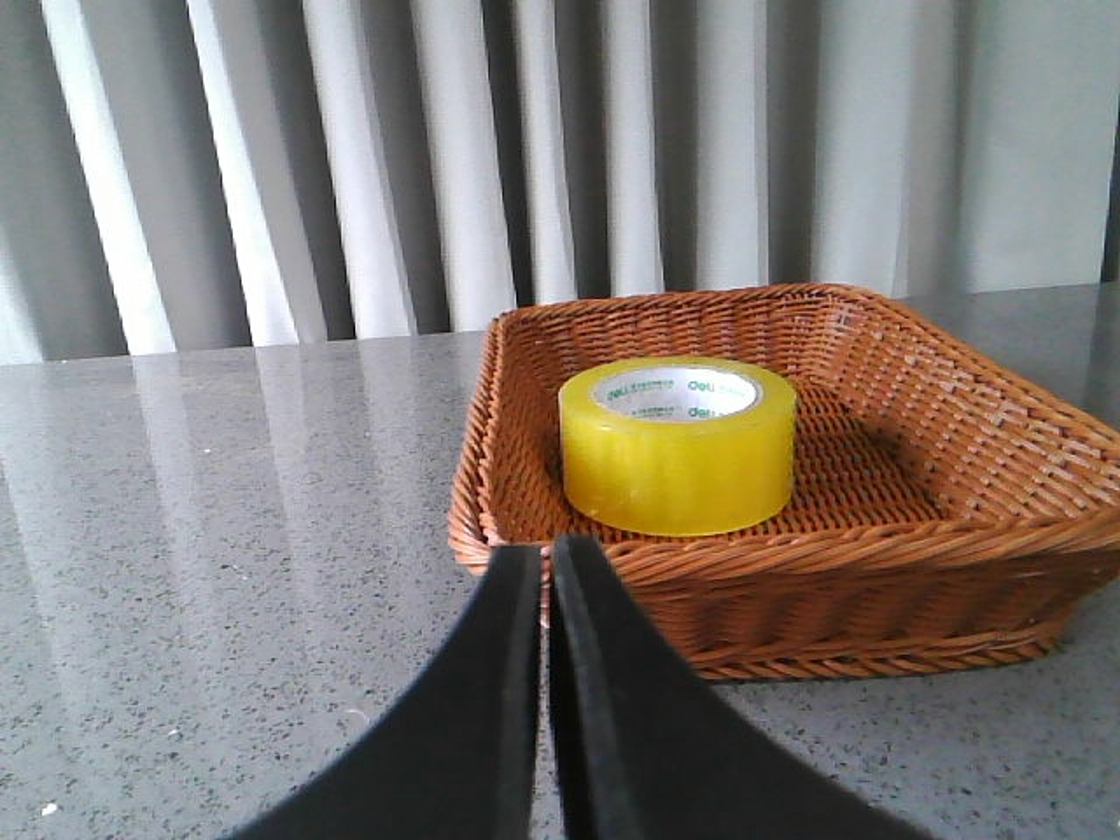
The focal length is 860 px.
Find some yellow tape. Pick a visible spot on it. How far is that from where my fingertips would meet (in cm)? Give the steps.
Where the fingertips would meet: pixel (557, 630), depth ~ 11.6 cm
Yellow tape: pixel (674, 441), depth ~ 35.2 cm
Forward = object depth - fingertip depth = 35.2 - 11.6 = 23.6 cm
Right of the fingertips ~ 4.7 cm
Down from the fingertips ~ -1.0 cm
Total distance = sqrt(forward**2 + right**2 + down**2) = sqrt(23.6**2 + 4.7**2 + (-1.0)**2) = 24.1 cm
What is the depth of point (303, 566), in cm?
40.2
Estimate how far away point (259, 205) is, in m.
0.719
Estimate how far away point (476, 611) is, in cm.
9.1
